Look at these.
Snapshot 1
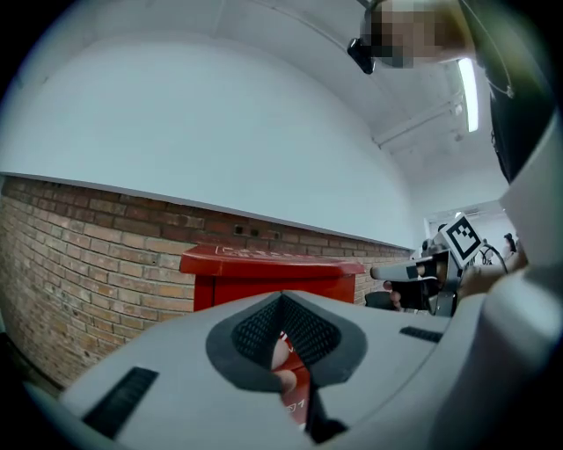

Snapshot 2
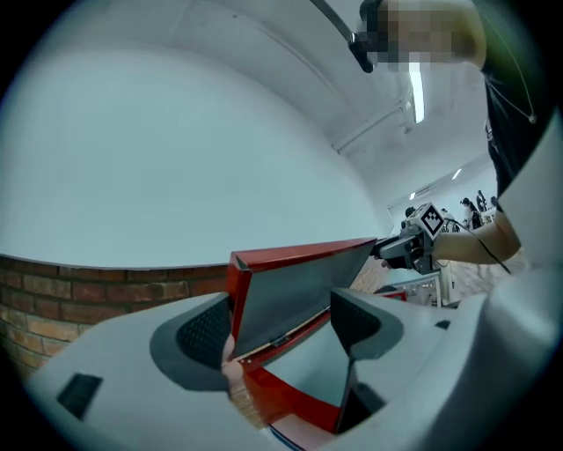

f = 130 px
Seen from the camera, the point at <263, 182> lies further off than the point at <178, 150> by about 186 millimetres.
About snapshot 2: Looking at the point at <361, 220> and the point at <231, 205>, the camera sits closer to the point at <231, 205>.
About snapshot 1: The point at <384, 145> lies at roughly 1464 millimetres from the camera.
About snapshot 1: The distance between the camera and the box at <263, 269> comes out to 176 millimetres.
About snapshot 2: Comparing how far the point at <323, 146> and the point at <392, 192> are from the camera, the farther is the point at <392, 192>.
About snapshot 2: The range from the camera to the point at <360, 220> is 1212 millimetres.
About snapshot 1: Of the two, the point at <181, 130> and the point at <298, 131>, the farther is the point at <298, 131>.
